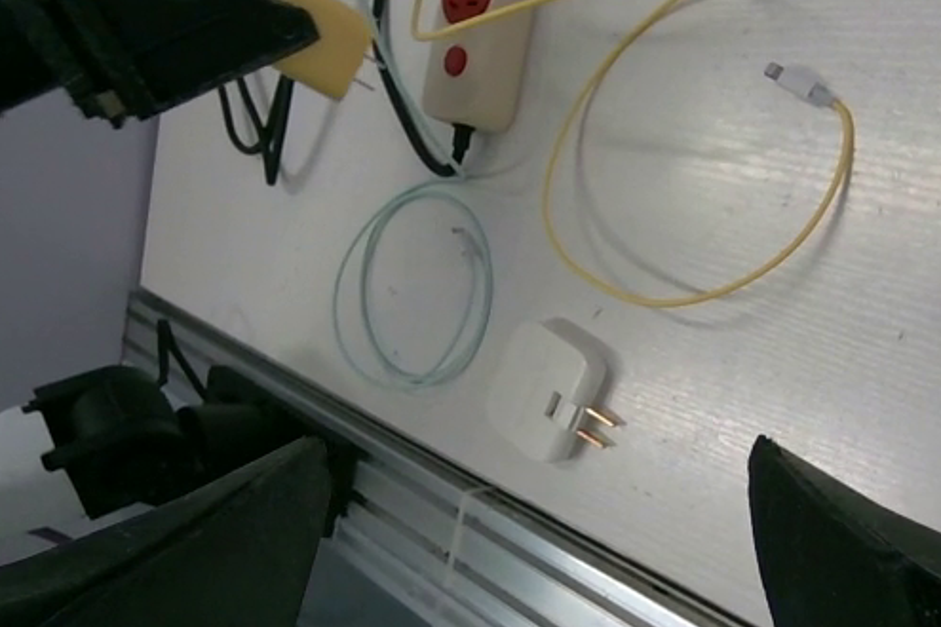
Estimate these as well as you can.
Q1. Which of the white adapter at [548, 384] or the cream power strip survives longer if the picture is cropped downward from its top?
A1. the white adapter

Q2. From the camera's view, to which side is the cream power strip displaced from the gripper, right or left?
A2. left

